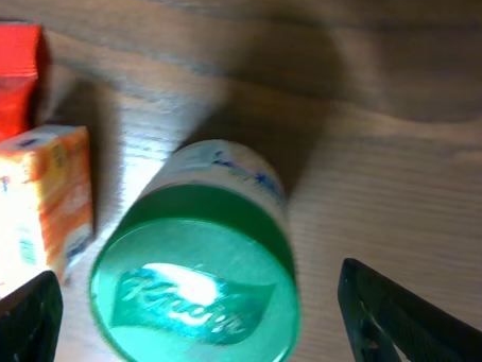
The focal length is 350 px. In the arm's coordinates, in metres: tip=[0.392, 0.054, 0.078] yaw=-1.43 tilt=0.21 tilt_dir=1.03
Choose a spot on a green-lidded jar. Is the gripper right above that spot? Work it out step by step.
Green-lidded jar: at (195, 302)
Where the gripper would land: (195, 277)
Error right in the picture ≈ 0.001 m
Error up in the picture ≈ -0.008 m
Picture right, in the arm's axes = (cos(yaw), sin(yaw)) = (cos(-1.43), sin(-1.43)) = (0.140, -0.990)
Picture up, in the arm's axes = (-sin(yaw), cos(yaw)) = (0.990, 0.140)
Move = error right × picture right + error up × picture up = 0.001 × (0.140, -0.990) + (-0.008) × (0.990, 0.140) = (-0.008, -0.002) m
New position = tip + move = (0.392, 0.054) + (-0.008, -0.002) = (0.384, 0.052) m
Length of the move = √((-0.008)² + (-0.002)²) = 0.008 m
Lined up (within 0.02 m)? 0.008 < 0.02, so yes
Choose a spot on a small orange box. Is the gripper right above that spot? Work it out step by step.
Small orange box: at (35, 166)
Where the gripper would land: (195, 277)
Error right in the picture ≈ -0.071 m
Error up in the picture ≈ 0.021 m
Picture right, in the arm's axes = (cos(yaw), sin(yaw)) = (cos(-1.43), sin(-1.43)) = (0.140, -0.990)
Picture up, in the arm's axes = (-sin(yaw), cos(yaw)) = (0.990, 0.140)
Move = error right × picture right + error up × picture up = -0.071 × (0.140, -0.990) + 0.021 × (0.990, 0.140) = (0.011, 0.073) m
New position = tip + move = (0.392, 0.054) + (0.011, 0.073) = (0.403, 0.127) m
Length of the move = √(0.011² + 0.073²) = 0.074 m
Lined up (within 0.02 m)? 0.074 ≥ 0.02, so no
